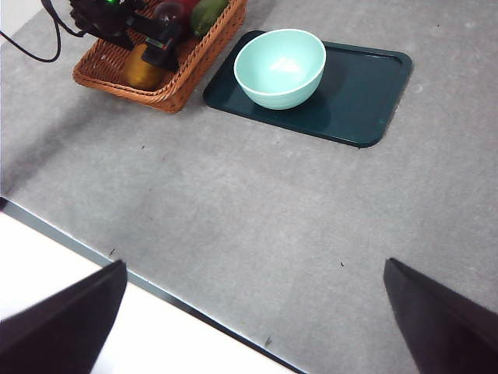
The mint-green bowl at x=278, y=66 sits 43.0 cm from the gripper's fingertips.
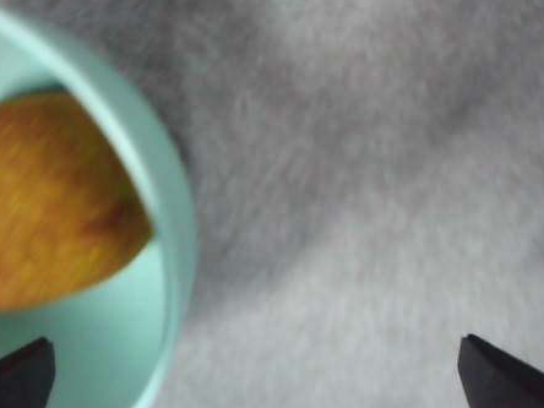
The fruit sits 6.6 cm from the gripper's fingertips.
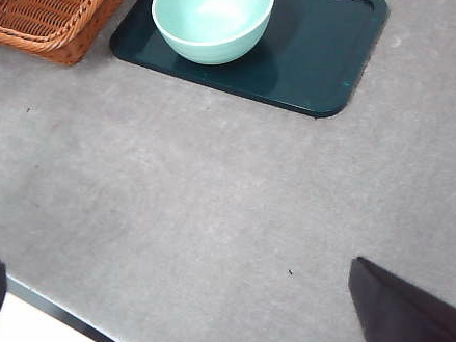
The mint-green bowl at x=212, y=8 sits 43.1 cm from the gripper's fingertips.
